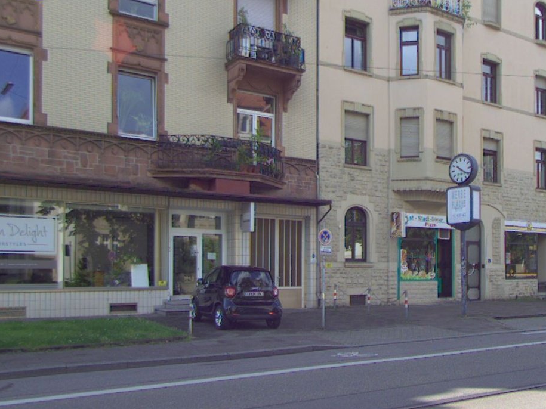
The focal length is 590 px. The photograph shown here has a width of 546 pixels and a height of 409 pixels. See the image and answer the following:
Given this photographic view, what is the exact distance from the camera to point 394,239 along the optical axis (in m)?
22.7

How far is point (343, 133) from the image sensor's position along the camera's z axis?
73.1ft

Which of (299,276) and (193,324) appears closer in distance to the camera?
(193,324)

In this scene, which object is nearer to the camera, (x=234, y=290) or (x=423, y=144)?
(x=234, y=290)

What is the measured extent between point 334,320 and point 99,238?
10867mm

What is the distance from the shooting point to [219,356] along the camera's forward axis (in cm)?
1067

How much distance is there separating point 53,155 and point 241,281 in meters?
6.47

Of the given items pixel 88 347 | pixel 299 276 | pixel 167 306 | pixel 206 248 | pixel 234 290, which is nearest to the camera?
pixel 88 347

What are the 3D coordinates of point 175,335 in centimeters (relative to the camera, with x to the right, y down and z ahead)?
(-202, 265, 1232)

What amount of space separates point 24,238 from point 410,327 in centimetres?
1055

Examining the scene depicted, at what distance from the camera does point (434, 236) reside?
965 inches

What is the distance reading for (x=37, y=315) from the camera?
14188 mm

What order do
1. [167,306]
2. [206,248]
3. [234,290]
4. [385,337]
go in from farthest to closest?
[206,248] → [167,306] → [234,290] → [385,337]

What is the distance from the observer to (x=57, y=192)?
55.0 ft

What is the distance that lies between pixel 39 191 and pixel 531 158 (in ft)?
71.9

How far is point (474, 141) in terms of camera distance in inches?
1012

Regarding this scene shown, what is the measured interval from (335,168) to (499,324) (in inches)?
322

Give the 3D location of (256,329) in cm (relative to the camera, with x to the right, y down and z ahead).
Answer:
(-37, 282, 1363)

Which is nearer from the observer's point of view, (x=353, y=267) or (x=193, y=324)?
(x=193, y=324)

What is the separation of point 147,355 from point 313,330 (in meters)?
4.89

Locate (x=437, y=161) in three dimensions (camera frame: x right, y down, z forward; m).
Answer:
(6.46, -1.61, 22.79)

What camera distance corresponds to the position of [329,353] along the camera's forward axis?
10436mm

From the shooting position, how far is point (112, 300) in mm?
17188
